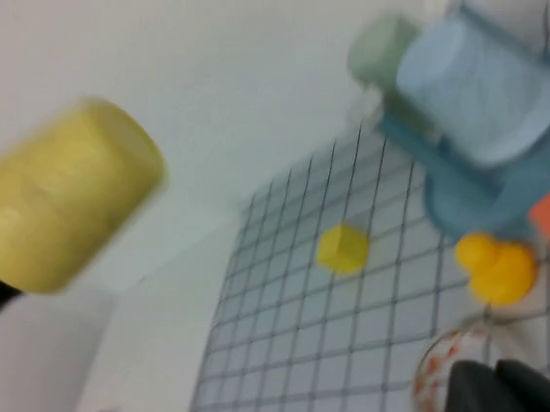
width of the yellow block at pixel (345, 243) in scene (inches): 1.8
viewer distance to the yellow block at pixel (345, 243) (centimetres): 54.5
